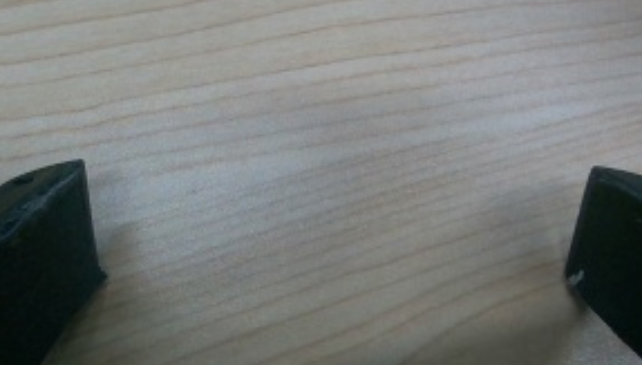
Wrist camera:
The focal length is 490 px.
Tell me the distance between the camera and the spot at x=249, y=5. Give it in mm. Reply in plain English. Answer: Estimated at 126 mm.
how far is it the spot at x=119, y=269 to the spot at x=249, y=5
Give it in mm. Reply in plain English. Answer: Best guess: 74 mm.
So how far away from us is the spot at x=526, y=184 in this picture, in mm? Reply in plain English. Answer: It's roughly 114 mm from the lens.
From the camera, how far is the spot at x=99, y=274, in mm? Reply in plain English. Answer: Around 95 mm.
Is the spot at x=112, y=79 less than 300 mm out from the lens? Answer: Yes.
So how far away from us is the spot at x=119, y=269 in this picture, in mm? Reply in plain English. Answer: That's 100 mm.
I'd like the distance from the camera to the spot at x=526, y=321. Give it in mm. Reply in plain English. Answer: It's about 104 mm away.
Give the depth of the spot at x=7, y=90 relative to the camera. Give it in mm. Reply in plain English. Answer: About 112 mm from the camera.
